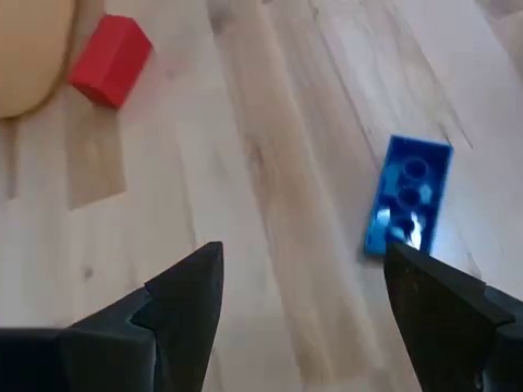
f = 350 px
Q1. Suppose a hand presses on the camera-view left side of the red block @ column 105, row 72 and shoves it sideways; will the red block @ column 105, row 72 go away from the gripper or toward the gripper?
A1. Toward the gripper

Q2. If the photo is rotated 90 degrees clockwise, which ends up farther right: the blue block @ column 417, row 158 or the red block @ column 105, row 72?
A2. The red block

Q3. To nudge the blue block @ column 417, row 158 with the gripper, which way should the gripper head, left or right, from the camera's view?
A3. Right

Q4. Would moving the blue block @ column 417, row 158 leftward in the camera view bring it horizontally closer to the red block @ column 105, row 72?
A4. Yes

